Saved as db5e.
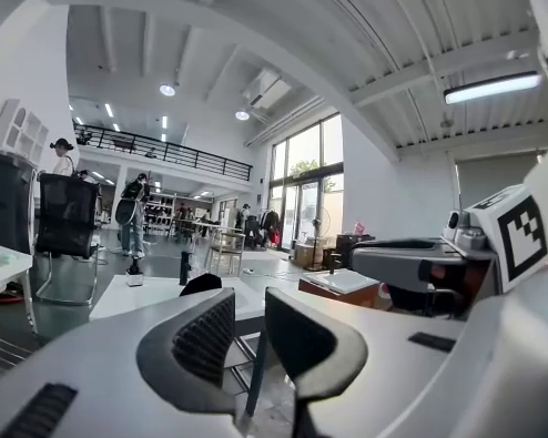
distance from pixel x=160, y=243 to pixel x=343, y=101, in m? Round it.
The 3D distance between pixel x=160, y=243 and pixel x=343, y=101 comes to 4.6 m.
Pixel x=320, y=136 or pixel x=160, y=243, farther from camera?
Out of pixel x=320, y=136 and pixel x=160, y=243, the one further from the camera is pixel x=320, y=136.
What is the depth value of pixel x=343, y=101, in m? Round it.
Along the camera's viewing axis, pixel x=343, y=101 is 1.7 m out.
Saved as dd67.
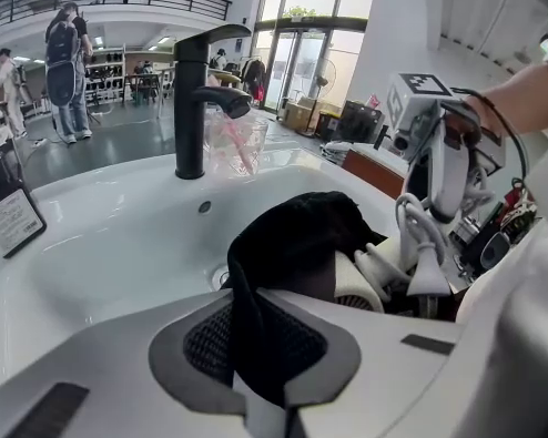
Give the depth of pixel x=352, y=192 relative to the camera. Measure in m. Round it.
In camera coordinates, pixel x=352, y=192 has a depth of 0.3 m.
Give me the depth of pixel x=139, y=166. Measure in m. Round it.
Along the camera's viewing axis, pixel x=139, y=166 is 0.2 m out.
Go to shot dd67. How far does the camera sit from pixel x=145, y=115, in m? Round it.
The distance from the camera to pixel x=145, y=115 is 1.9 m.
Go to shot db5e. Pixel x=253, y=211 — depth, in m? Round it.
From the lens, pixel x=253, y=211 is about 6.4 m away.
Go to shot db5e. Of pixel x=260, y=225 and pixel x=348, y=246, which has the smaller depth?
Comparing pixel x=260, y=225 and pixel x=348, y=246, the smaller distance from the camera belongs to pixel x=348, y=246.
